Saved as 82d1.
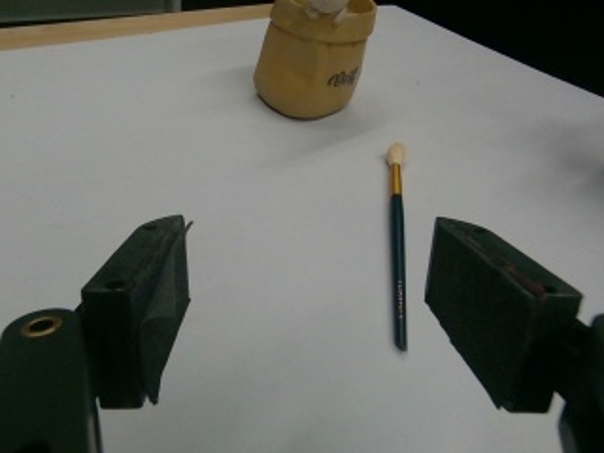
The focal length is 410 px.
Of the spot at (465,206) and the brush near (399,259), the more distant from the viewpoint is the spot at (465,206).
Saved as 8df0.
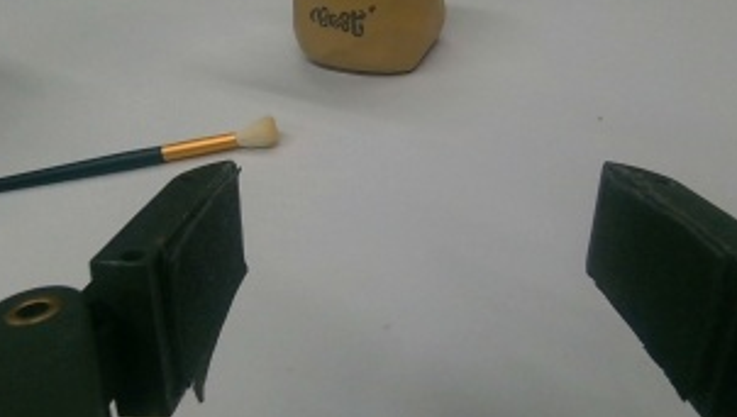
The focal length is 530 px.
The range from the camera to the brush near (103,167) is twenty-five centimetres.
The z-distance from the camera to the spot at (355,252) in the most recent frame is twenty centimetres.
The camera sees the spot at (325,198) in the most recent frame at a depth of twenty-two centimetres.
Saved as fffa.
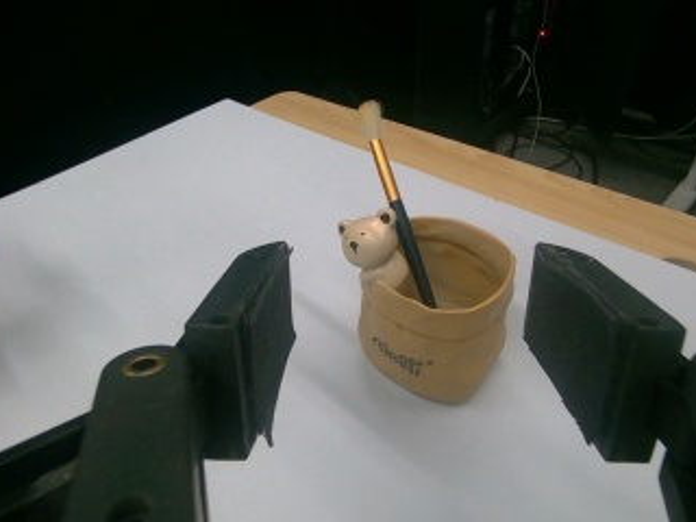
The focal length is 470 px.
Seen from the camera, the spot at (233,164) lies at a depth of fifty centimetres.
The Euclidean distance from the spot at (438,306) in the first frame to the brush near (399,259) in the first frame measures thirteen centimetres.
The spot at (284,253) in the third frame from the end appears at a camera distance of twenty-two centimetres.
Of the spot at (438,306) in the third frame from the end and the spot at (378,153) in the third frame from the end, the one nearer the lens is the spot at (438,306) in the third frame from the end.
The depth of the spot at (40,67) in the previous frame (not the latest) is thirty-four centimetres.
